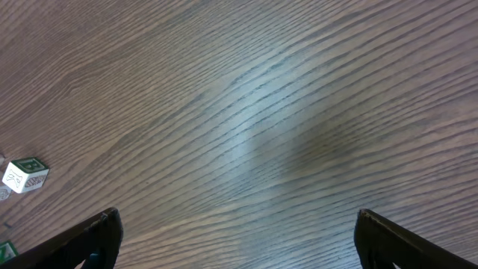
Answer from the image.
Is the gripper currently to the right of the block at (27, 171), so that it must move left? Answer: Yes.
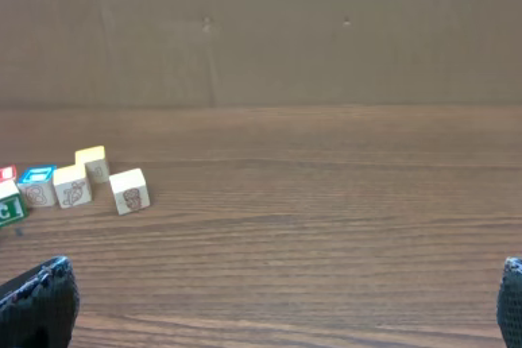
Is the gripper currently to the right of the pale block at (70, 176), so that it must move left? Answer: Yes.
